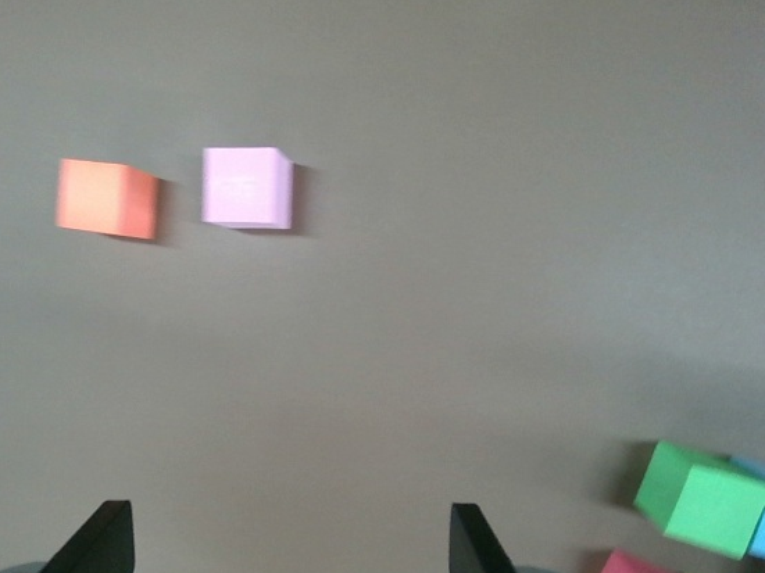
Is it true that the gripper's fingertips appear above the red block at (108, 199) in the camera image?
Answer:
No
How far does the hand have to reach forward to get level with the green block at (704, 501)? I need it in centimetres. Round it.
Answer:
About 25 cm
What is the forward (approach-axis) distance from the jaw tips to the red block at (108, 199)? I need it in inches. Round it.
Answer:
About 13 in
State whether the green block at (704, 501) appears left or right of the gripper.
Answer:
Right
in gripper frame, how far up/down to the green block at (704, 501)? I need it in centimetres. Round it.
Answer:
10 cm down
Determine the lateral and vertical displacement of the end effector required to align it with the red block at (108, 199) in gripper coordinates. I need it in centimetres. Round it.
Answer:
18 cm left and 15 cm up
